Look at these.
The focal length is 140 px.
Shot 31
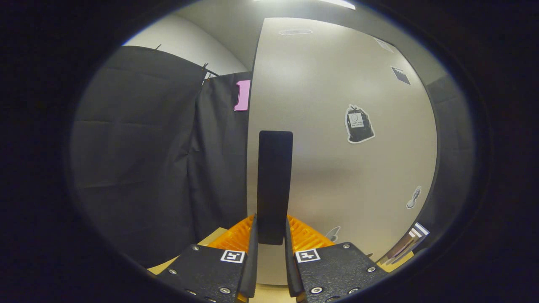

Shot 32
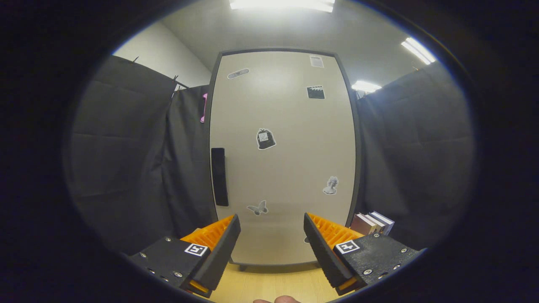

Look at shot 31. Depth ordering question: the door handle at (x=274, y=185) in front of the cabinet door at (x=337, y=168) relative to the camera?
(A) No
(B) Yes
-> (B) Yes
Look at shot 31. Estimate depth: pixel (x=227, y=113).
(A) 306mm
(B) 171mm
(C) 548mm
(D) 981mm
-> (D) 981mm
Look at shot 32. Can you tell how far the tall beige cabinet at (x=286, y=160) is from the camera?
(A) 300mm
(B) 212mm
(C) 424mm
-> (A) 300mm
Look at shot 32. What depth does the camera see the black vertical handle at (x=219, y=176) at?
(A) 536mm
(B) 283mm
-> (B) 283mm
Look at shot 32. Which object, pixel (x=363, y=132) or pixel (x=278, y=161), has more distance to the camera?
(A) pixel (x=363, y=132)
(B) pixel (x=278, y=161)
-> (A) pixel (x=363, y=132)
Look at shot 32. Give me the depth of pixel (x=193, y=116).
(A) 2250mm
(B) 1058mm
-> (B) 1058mm
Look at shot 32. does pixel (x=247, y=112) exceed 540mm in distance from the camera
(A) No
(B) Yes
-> (A) No
